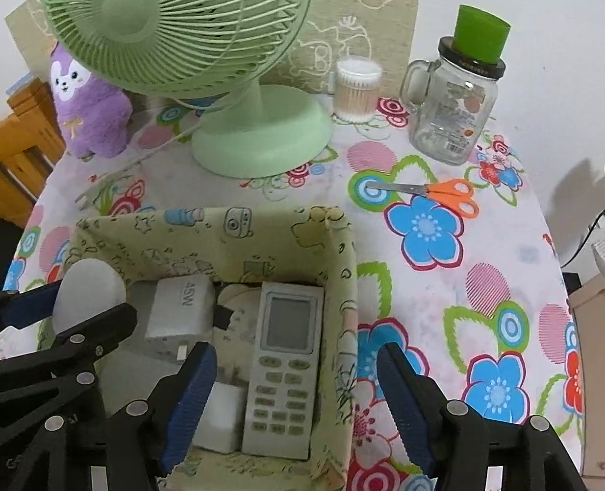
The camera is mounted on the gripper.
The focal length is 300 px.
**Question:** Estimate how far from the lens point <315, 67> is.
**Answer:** 370 millimeters or so.

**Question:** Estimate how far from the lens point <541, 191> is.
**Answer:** 530 millimeters or so.

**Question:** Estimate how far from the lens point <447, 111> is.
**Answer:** 265 millimeters or so.

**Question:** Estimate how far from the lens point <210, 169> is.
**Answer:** 323 millimeters or so.

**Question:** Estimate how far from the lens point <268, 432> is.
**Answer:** 164 millimeters or so.

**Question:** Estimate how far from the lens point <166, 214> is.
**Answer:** 174 millimeters or so.

